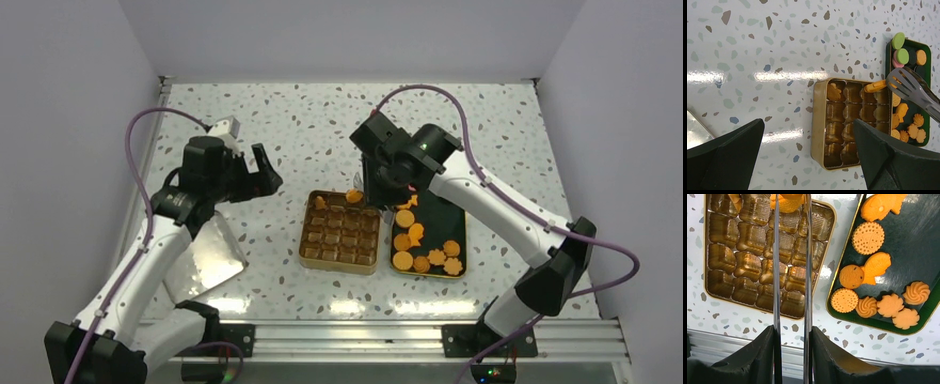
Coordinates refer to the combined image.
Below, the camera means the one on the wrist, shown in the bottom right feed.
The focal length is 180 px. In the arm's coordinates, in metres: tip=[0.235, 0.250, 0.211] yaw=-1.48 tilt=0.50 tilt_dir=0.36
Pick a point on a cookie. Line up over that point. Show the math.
Cookie: at (788, 201)
Spot straight below the gripper: (809, 275)
Error right in the image ≈ -0.021 m
Error up in the image ≈ 0.107 m
Image right, in the arm's axes = (cos(yaw), sin(yaw)) = (cos(-1.48), sin(-1.48)) = (0.091, -0.996)
Image up, in the arm's axes = (-sin(yaw), cos(yaw)) = (0.996, 0.091)
Move = error right * image right + error up * image up = -0.021 * (0.091, -0.996) + 0.107 * (0.996, 0.091) = (0.105, 0.031) m
Goal = tip + move = (0.235, 0.250) + (0.105, 0.031) = (0.340, 0.281) m
Distance to move = sqrt(0.105^2 + 0.031^2) = 0.109 m
Lined up before moving (within 0.02 m)? 0.109 >= 0.02, so no
